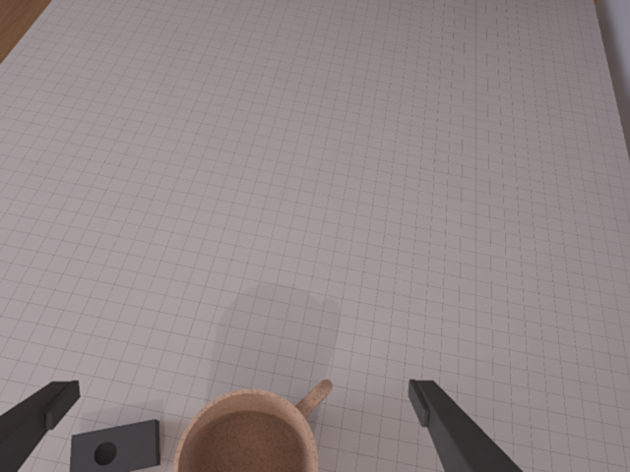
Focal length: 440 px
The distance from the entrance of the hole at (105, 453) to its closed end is 8 millimetres.
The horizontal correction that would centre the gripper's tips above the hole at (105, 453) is 115 millimetres.
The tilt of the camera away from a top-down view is 30 degrees.
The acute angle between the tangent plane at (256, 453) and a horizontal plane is 0 degrees.
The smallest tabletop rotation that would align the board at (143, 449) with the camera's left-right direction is 11 degrees.
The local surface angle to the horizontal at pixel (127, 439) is 0 degrees.
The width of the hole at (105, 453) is 16 millimetres.
